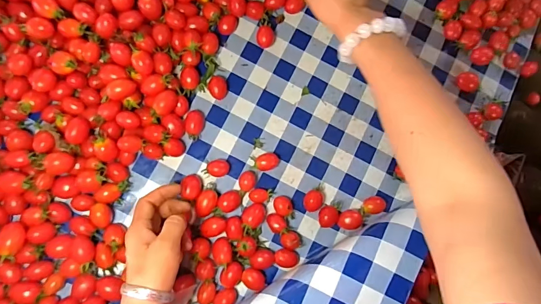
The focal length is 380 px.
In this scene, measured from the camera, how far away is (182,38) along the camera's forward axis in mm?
475

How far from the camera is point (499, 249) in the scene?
0.28 metres

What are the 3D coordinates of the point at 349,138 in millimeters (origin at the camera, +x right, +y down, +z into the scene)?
(106, -19, 506)

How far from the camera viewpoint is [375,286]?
0.38 m

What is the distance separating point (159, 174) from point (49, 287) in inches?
6.84

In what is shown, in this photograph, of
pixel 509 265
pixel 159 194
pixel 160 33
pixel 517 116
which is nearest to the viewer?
pixel 509 265

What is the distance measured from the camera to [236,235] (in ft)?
1.50

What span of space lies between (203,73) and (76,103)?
15.8 cm

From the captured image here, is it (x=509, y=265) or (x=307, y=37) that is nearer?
(x=509, y=265)

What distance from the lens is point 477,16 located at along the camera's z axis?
53.9 centimetres

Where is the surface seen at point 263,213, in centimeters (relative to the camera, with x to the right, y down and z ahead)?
(-0.8, 7.7, 46.6)

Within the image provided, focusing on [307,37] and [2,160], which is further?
[307,37]

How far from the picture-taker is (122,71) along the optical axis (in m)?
0.46

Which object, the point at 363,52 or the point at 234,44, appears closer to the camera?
the point at 363,52

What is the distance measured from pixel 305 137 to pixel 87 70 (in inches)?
11.24

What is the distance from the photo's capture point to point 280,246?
47.5cm

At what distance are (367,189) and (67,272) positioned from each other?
0.38 metres

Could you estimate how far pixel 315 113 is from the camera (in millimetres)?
506

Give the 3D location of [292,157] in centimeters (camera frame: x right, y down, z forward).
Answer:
(3.0, 0.7, 49.4)

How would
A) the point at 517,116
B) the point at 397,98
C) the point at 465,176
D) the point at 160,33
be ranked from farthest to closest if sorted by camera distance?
the point at 517,116, the point at 160,33, the point at 397,98, the point at 465,176

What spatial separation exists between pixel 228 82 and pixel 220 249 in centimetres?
21.4

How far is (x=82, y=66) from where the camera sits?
45.6 centimetres

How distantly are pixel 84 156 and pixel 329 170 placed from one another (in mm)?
303
